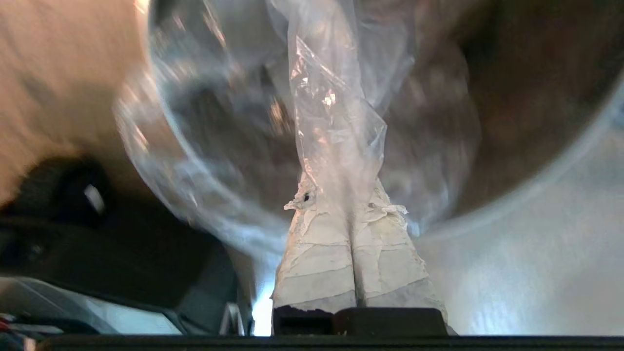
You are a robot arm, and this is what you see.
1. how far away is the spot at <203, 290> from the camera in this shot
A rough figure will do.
0.50 metres.
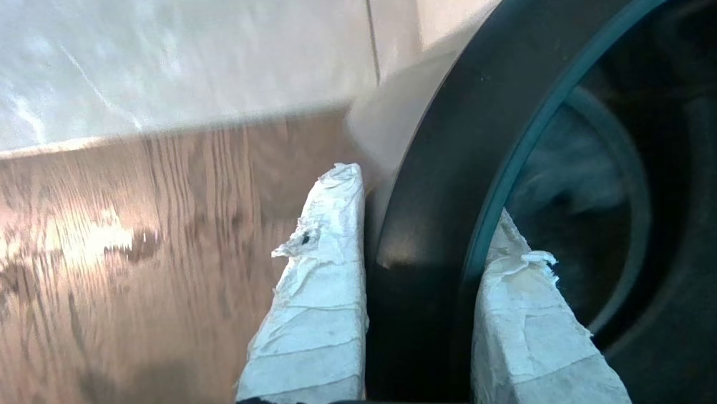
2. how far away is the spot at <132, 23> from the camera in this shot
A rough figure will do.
0.57 metres.
